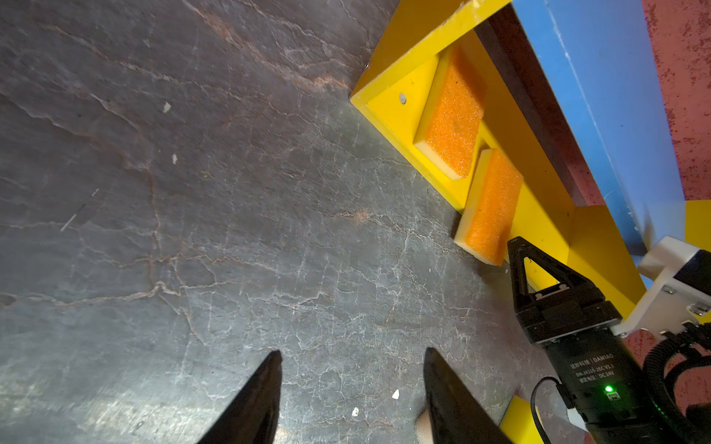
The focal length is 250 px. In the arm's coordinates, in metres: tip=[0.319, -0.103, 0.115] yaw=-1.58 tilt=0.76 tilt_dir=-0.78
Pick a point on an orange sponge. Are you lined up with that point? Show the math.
Orange sponge: pixel (492, 199)
Spot straight below the gripper: (269, 302)
Error right in the image ~ 0.250 m
Error up in the image ~ 0.084 m
Image right, in the arm's axes = (cos(yaw), sin(yaw)) = (cos(-1.58), sin(-1.58)) = (-0.009, -1.000)
Image up, in the arm's axes = (-sin(yaw), cos(yaw)) = (1.000, -0.009)
Move = error right * image right + error up * image up = 0.250 * (-0.009, -1.000) + 0.084 * (1.000, -0.009) = (0.082, -0.251) m
Goal = tip + move = (0.319, -0.103) + (0.082, -0.251) = (0.401, -0.354) m
Distance to move = sqrt(0.082**2 + (-0.251)**2) = 0.264 m
Lined up (within 0.02 m)? 0.264 >= 0.02, so no
